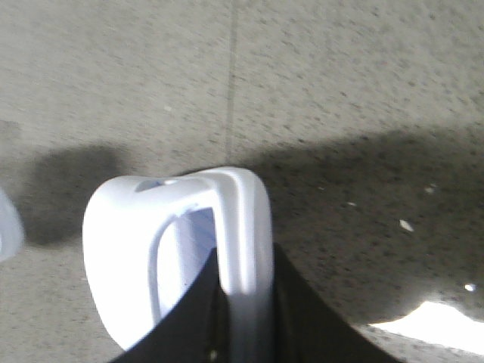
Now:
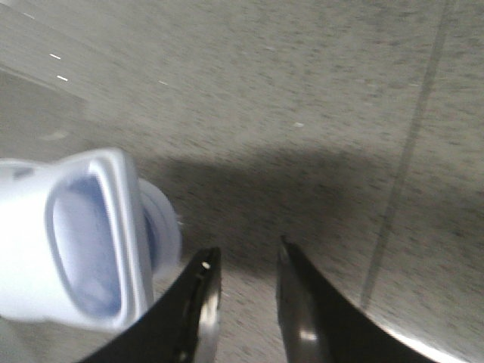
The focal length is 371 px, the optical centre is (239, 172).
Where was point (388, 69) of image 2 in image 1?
[205, 28]
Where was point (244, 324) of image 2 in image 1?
hidden
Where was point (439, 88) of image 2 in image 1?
[243, 36]
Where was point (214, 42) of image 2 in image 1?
[69, 33]
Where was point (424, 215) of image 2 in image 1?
[249, 156]
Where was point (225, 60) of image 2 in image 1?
[81, 49]
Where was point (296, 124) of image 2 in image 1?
[146, 97]
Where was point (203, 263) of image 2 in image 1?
on the gripper
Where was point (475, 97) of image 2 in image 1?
[270, 39]
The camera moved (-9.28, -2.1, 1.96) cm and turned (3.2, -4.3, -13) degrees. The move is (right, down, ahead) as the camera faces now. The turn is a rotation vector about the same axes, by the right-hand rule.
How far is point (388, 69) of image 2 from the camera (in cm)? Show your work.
In image 1: (205, 28)
Lens distortion: small
Without the rotation = (205, 28) rotated by (-3.2, 4.3, 13) degrees = (263, 51)
Disparity in x = 263 - 388 = -125 px
Pixels from centre = 263 - 239 = 24 px
Depth = (focal length × move right - pixels from centre × move ahead) / disparity = (371 × (-9.28) - 24 × 1.96) / (-125) = (-3442.88 - 47.04) / (-125) = -3489.92 / (-125) = 27.9 cm
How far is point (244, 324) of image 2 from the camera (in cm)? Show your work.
In image 1: hidden, so can't triangulate
Depth by eye ≈ 31.0 cm
